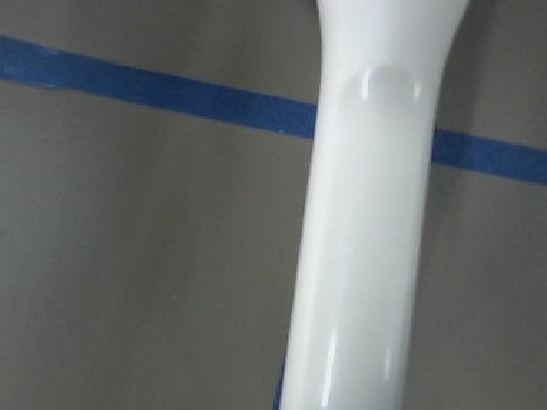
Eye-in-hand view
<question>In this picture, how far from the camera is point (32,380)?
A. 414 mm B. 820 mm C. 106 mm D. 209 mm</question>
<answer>D.</answer>
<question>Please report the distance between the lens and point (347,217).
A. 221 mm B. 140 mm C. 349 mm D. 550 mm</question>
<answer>B.</answer>
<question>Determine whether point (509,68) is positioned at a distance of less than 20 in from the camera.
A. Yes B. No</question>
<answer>A.</answer>
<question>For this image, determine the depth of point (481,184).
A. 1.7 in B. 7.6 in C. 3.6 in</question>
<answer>B.</answer>
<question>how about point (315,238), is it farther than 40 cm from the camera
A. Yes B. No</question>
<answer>B.</answer>
